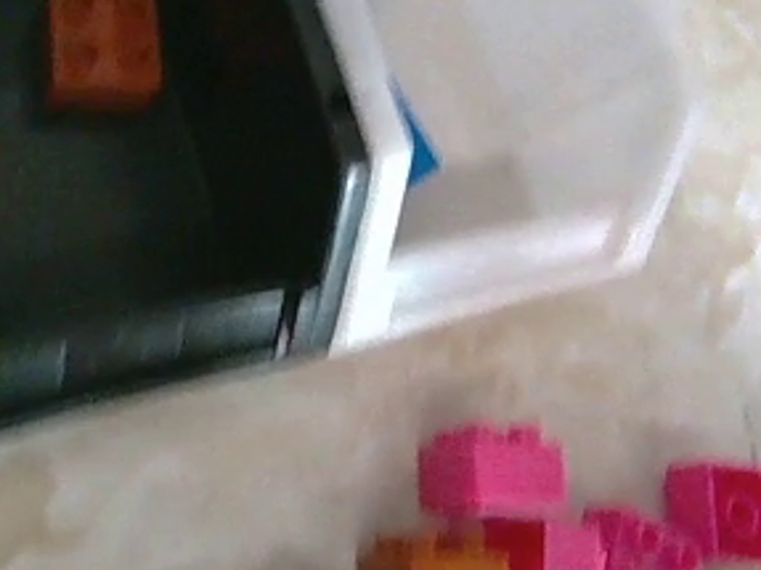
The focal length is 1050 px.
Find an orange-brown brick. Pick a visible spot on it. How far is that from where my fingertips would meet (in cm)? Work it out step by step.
Where the fingertips would meet: at (285, 537), depth ≈ 9.4 cm
Orange-brown brick: at (102, 22), depth ≈ 30.3 cm
Forward = object depth - fingertip depth = 30.3 - 9.4 = 20.9 cm
Right of the fingertips ≈ -5.1 cm
Down from the fingertips ≈ -7.3 cm
Straight-line distance = √(forward² + right² + down²) = √(20.9² + (-5.1)² + (-7.3)²) = 22.7 cm
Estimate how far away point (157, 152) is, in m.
0.317
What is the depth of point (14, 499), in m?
0.272
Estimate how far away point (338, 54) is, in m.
0.262
